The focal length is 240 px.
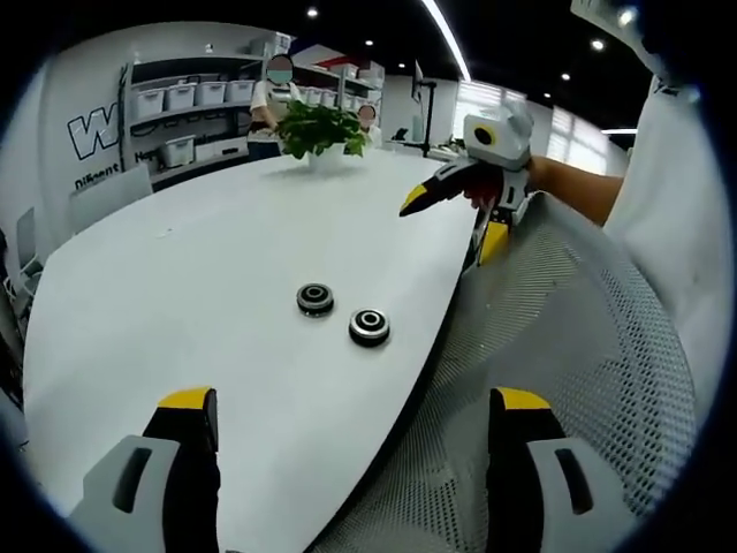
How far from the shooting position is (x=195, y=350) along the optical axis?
0.692 ft

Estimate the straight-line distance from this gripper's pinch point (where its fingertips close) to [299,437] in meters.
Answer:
0.098

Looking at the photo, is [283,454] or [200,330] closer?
[283,454]

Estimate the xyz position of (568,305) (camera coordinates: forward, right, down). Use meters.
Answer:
(0.153, 0.178, 0.022)

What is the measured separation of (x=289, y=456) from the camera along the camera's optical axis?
14.7 centimetres

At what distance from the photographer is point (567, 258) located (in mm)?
181

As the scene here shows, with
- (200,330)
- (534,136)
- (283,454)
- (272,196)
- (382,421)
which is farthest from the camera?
(534,136)

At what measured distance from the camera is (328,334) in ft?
0.842

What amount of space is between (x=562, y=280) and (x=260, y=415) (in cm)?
30.2

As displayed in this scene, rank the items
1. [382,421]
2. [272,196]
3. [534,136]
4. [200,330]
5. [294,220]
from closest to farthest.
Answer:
[382,421]
[200,330]
[294,220]
[272,196]
[534,136]

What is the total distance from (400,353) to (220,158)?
2531mm

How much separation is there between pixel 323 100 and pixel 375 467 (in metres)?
3.727

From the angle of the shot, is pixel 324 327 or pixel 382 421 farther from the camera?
pixel 324 327

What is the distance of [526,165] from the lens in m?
0.225

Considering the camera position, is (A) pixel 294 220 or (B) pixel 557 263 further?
(A) pixel 294 220

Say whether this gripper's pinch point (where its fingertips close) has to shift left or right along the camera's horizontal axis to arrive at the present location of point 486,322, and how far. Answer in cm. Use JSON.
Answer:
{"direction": "right", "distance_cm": 13.9}

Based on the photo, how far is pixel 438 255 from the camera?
42.2 cm

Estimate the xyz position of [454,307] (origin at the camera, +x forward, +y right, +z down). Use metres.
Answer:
(0.341, 0.136, 0.040)

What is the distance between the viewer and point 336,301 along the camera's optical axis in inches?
11.86

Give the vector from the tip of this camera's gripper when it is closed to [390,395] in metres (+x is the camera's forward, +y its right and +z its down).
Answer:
(0.088, 0.023, 0.047)

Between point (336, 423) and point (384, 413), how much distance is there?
4.2 cm

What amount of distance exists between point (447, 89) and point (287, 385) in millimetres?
6211

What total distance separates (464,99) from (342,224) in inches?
226.55

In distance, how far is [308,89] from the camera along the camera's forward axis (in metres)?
2.396

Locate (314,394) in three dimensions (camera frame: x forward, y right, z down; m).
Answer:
(0.197, -0.042, 0.102)

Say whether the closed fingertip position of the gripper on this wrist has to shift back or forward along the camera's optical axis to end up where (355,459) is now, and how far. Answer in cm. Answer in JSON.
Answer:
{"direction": "forward", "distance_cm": 3.7}

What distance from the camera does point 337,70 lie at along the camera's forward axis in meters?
2.654
